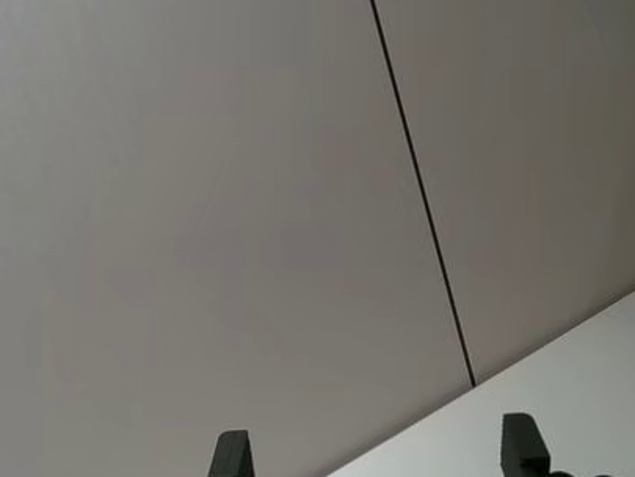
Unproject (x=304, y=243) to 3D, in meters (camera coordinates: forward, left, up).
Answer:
(0.509, 0.010, -0.004)

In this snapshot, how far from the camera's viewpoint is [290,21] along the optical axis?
1.556 ft

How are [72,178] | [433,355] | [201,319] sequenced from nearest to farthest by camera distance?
[72,178] < [201,319] < [433,355]

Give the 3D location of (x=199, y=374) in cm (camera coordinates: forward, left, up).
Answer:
(49.2, 9.2, -10.7)

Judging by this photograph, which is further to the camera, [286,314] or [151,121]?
[286,314]

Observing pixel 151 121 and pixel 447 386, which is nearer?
pixel 151 121

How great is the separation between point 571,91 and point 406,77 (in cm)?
18.9

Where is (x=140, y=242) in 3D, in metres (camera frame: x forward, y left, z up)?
(0.457, 0.129, -0.003)

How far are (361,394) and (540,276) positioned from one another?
8.73 inches

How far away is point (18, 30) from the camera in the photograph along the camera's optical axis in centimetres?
40.5

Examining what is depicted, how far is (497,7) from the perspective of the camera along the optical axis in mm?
545

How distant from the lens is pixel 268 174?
1.598 ft

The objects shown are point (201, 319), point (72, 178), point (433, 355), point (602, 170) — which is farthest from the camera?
point (602, 170)

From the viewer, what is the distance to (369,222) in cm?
52.9

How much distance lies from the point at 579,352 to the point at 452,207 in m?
0.199

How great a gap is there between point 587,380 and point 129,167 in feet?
1.438

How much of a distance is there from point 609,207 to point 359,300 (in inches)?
12.02

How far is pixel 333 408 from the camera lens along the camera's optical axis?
0.545 metres

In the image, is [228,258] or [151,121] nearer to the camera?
[151,121]

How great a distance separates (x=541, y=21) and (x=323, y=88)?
0.233 meters

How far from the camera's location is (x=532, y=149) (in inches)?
23.13

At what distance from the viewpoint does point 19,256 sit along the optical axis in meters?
0.427

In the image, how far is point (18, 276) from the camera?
0.429 m
